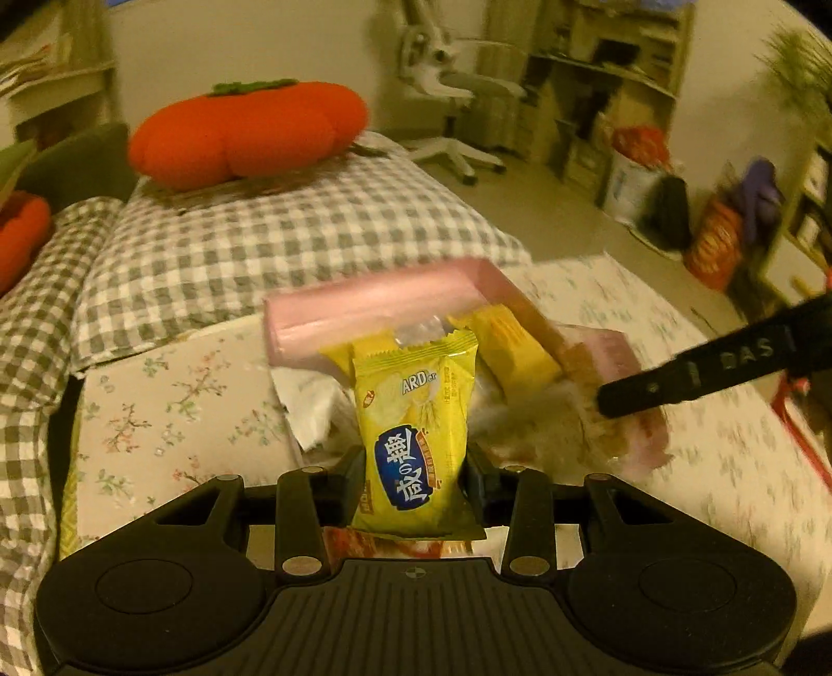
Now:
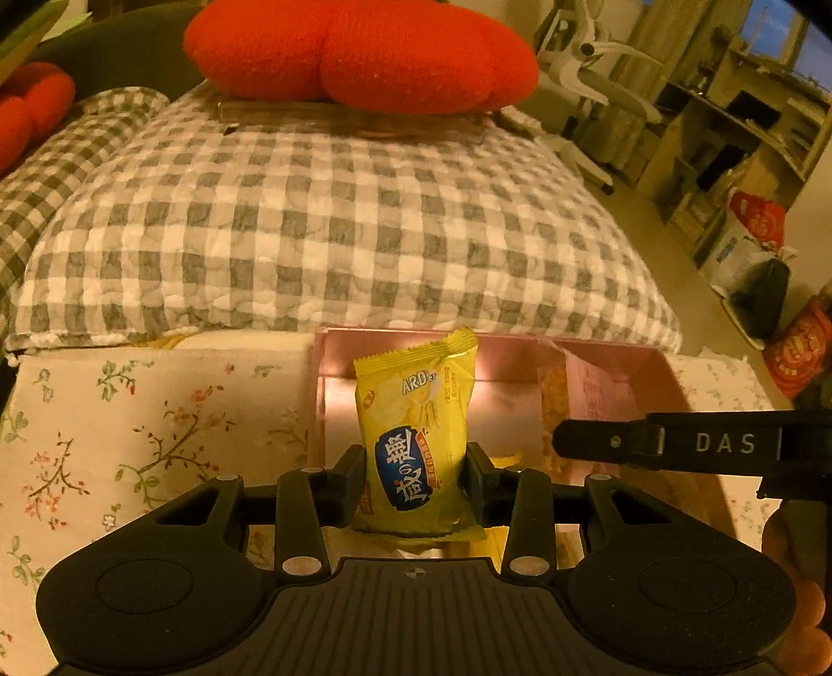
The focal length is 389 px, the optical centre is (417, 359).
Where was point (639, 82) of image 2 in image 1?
[503, 65]
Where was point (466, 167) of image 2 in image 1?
[332, 193]
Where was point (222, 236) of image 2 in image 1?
[201, 269]
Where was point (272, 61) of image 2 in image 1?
[198, 163]
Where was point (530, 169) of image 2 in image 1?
[380, 179]
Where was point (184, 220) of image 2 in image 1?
[177, 266]
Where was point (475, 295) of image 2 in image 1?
[350, 263]
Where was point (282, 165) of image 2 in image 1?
[222, 224]
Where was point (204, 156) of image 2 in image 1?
[173, 231]
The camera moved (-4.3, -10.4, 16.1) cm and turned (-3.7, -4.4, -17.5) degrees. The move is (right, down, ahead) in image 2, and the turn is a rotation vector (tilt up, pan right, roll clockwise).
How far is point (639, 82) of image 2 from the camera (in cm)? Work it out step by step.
Same point in image 1: (503, 65)
Lens distortion: too large to triangulate
Depth by eye ~ 136.4 cm
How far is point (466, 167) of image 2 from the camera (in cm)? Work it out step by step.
Same point in image 1: (332, 193)
Lens distortion: too large to triangulate
Depth by eye ~ 29.8 cm
